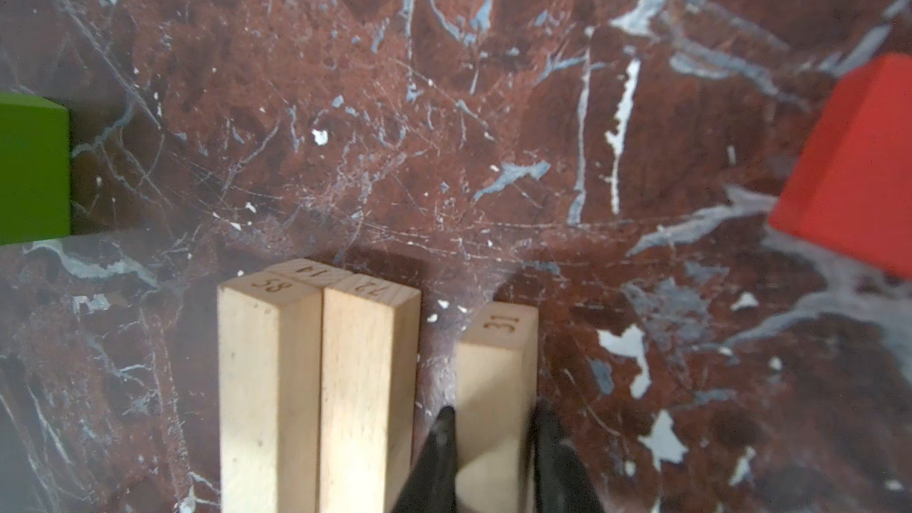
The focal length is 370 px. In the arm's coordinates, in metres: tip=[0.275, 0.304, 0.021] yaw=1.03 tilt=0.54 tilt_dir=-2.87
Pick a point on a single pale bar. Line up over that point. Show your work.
Single pale bar: at (497, 370)
Going straight down, the gripper lands at: (487, 423)
Gap right in the image ≈ 0.008 m
Gap up in the image ≈ 0.021 m
Image right, in the arm's axes = (cos(yaw), sin(yaw)) = (cos(1.03), sin(1.03)) = (0.515, 0.857)
Image up, in the arm's axes = (-sin(yaw), cos(yaw)) = (-0.857, 0.515)
Move = gap right × image right + gap up × image up = 0.008 × (0.515, 0.857) + 0.021 × (-0.857, 0.515) = (-0.014, 0.018) m
New position = tip + move = (0.275, 0.304) + (-0.014, 0.018) = (0.261, 0.322) m
Distance to move = √((-0.014)² + 0.018²) = 0.023 m
Lined up already (within 0.02 m)? 0.023 ≥ 0.02, so no
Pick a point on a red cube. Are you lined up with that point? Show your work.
Red cube: at (905, 180)
Going straight down, the gripper lands at: (487, 423)
Gap right in the image ≈ 0.074 m
Gap up in the image ≈ 0.058 m
Image right, in the arm's axes = (cos(yaw), sin(yaw)) = (cos(1.03), sin(1.03)) = (0.515, 0.857)
Image up, in the arm's axes = (-sin(yaw), cos(yaw)) = (-0.857, 0.515)
Move = gap right × image right + gap up × image up = 0.074 × (0.515, 0.857) + 0.058 × (-0.857, 0.515) = (-0.012, 0.093) m
New position = tip + move = (0.275, 0.304) + (-0.012, 0.093) = (0.263, 0.397) m
Distance to move = √((-0.012)² + 0.093²) = 0.094 m
Lined up (within 0.02 m)? 0.094 ≥ 0.02, so no
